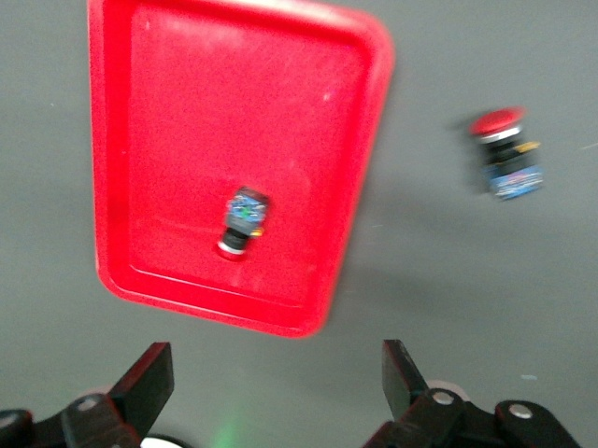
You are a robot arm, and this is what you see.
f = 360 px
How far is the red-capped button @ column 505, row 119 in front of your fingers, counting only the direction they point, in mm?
159 mm
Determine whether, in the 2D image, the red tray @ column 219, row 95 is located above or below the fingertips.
above
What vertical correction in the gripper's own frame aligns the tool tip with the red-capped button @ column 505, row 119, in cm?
14.3 cm up
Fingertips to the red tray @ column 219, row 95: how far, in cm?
27.6 cm
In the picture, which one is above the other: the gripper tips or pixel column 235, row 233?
pixel column 235, row 233
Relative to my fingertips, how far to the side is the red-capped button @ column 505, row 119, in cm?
18.6 cm right
